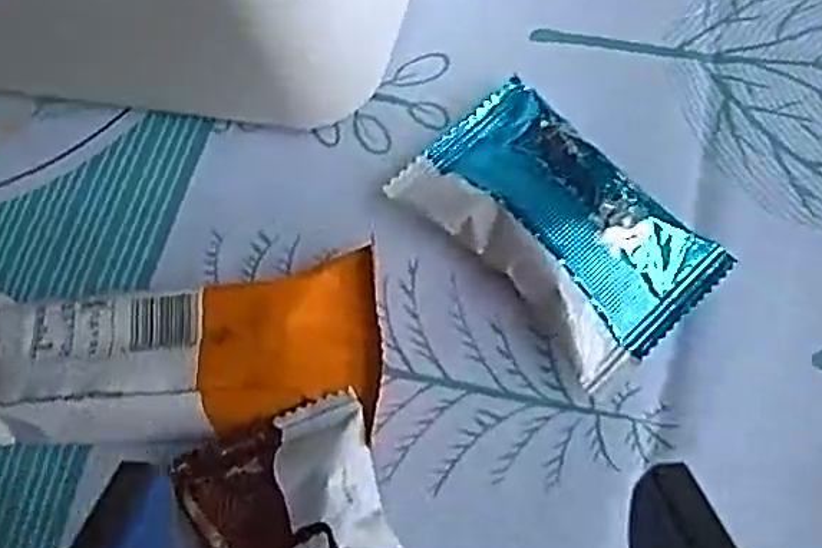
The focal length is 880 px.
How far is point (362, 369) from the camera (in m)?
0.206
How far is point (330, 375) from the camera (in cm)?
20.5
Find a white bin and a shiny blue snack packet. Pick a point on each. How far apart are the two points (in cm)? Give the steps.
White bin: at (283, 33), depth ≈ 19.9 cm
Shiny blue snack packet: at (610, 273), depth ≈ 20.4 cm
Gap across the image ≈ 9.5 cm
Depth gap = 20.4 - 19.9 = 0.5 cm
Straight-line distance = √(gap across the image² + depth gap²) = √(9.5² + 0.5²) = 9.5 cm
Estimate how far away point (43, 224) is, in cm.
25.7
